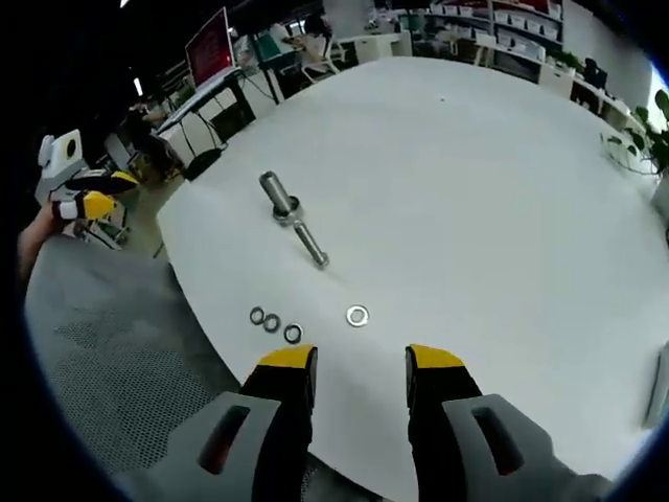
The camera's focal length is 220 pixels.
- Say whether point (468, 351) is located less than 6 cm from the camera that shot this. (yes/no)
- No
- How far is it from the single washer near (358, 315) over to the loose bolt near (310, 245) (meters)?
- Approx. 0.072 m
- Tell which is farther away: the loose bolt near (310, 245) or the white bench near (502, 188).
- The white bench
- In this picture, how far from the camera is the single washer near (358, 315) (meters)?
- Approx. 0.183 m
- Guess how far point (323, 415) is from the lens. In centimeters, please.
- Approx. 14.1 cm
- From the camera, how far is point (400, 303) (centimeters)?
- Approx. 18.0 cm
